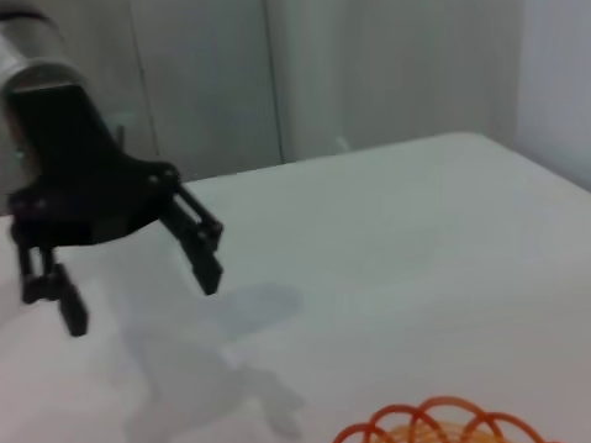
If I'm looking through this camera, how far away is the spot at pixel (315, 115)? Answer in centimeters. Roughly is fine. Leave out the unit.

166

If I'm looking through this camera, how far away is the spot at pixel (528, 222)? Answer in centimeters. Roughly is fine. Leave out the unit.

68

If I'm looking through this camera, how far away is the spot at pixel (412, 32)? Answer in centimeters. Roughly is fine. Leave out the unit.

109

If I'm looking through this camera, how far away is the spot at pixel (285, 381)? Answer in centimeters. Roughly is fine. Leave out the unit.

49

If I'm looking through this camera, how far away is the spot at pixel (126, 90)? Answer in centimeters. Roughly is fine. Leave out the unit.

195

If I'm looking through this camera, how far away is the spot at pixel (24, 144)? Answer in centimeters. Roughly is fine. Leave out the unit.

39

